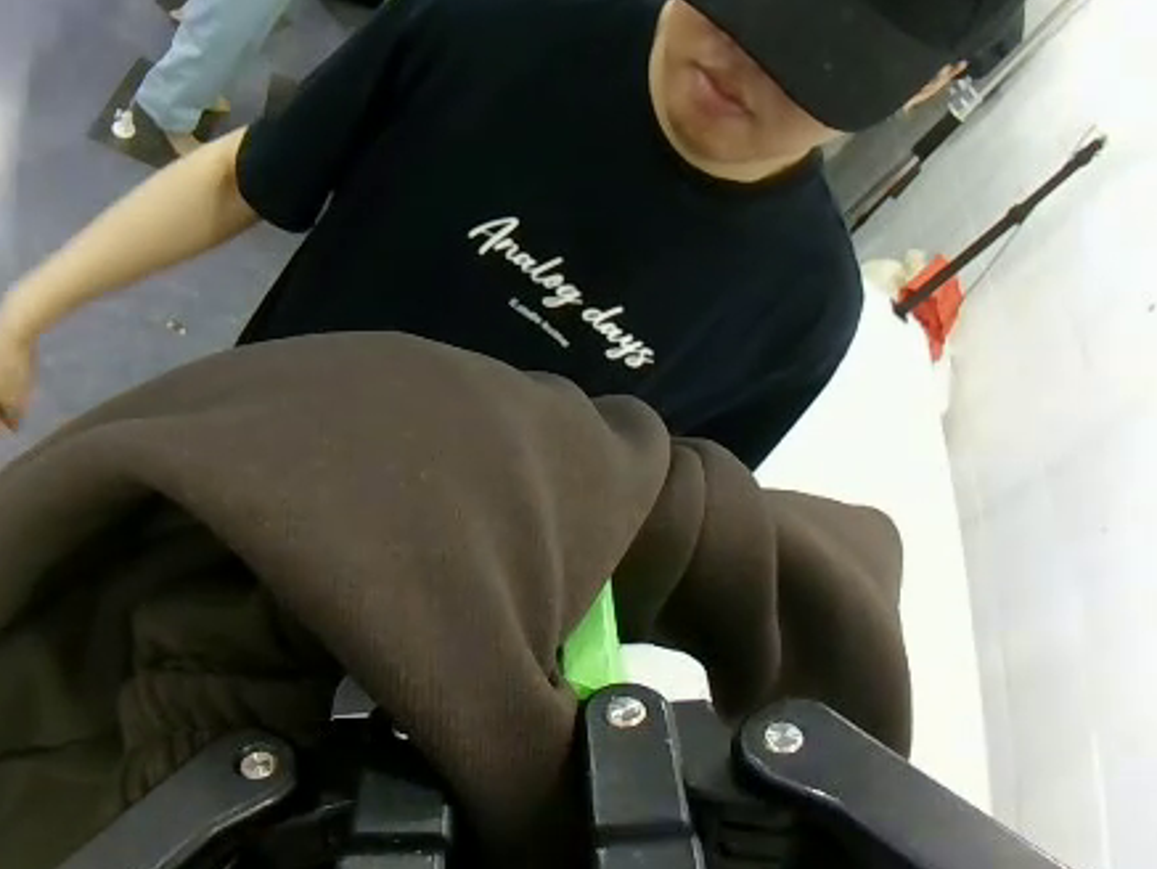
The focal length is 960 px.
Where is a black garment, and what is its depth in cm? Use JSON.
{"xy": [512, 215], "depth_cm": 62.2}
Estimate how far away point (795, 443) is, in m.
1.428
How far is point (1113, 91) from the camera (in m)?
2.301
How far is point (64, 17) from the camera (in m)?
2.301
